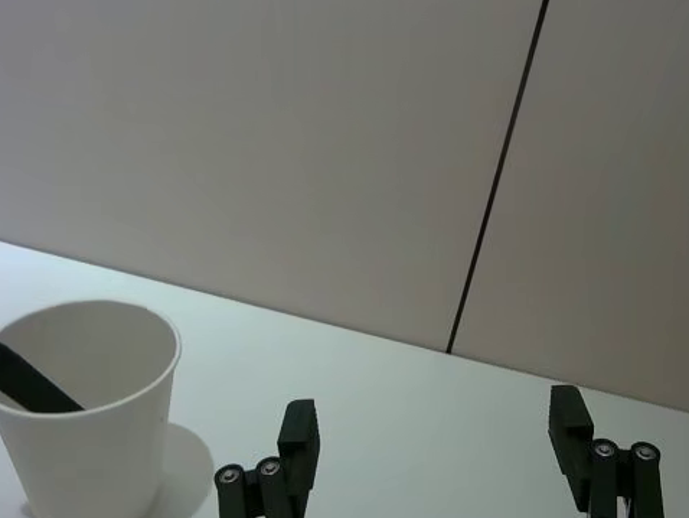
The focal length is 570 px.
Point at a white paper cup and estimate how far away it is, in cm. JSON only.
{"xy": [84, 423], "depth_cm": 24.8}
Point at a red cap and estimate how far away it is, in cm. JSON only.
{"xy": [13, 374], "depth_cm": 25.0}
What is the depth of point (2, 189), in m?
0.490
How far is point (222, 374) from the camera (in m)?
0.437
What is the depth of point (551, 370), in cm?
48.9
